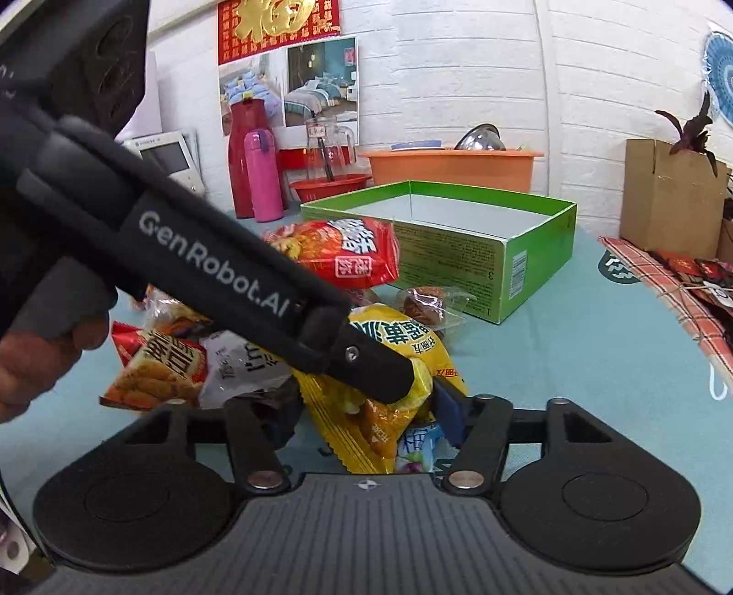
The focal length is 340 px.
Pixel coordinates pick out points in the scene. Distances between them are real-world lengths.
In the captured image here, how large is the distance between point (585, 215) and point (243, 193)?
2.714 ft

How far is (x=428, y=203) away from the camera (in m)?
0.514

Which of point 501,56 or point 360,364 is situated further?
point 501,56

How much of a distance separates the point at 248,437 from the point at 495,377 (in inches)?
6.74

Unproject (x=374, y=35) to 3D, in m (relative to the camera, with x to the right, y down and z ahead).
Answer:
(0.012, -0.617, 0.628)

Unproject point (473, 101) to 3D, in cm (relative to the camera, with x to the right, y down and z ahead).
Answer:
(23.5, -44.6, 65.7)

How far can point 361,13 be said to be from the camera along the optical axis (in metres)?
0.604

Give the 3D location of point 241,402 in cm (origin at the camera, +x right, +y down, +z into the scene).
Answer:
(-3.6, 2.9, 8.8)

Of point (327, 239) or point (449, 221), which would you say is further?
point (449, 221)

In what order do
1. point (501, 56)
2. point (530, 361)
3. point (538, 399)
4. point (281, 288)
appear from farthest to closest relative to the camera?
point (501, 56), point (530, 361), point (538, 399), point (281, 288)

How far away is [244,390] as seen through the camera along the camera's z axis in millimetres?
179

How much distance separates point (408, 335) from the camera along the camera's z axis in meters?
0.145

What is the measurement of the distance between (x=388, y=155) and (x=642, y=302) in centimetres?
42.1

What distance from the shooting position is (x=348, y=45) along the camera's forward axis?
2.081 feet

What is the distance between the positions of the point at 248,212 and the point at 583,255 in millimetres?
689

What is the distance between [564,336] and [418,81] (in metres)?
0.684

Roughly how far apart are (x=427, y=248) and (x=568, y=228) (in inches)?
7.18

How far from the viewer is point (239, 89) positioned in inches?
28.90

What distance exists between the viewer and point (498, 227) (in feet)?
1.430

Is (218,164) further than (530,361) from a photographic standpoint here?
Yes

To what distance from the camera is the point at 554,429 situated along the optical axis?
0.070 meters

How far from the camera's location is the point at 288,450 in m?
0.167

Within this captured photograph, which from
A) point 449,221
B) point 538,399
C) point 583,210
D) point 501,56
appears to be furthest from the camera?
point 583,210
